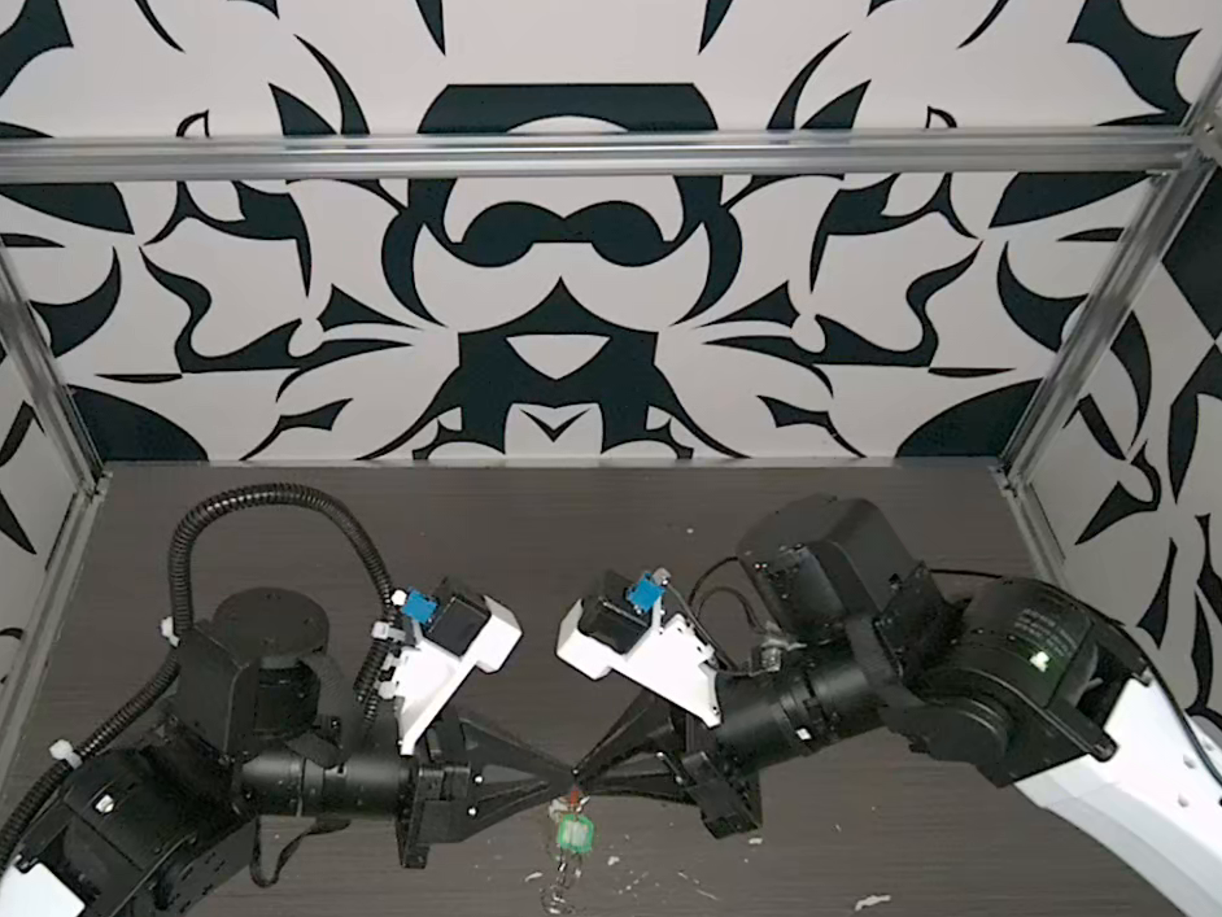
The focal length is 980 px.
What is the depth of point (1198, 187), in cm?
96.0
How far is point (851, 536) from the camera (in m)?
0.447
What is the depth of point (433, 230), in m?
1.040
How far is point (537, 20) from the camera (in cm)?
87.5
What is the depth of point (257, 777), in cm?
51.3
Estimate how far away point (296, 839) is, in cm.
57.2
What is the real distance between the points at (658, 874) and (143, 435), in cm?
81.6
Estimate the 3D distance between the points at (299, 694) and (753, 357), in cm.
85.1
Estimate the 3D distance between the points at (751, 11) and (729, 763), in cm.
69.1
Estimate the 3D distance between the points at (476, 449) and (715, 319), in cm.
34.0
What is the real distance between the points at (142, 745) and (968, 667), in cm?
39.9
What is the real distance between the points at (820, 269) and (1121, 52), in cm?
31.7
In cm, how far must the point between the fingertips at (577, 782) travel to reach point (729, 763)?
10.1
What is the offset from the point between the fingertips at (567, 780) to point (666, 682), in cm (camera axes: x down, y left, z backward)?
-6.5, -4.8, 6.7
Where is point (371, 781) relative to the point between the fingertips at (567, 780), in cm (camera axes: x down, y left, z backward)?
-1.1, 10.8, 5.4
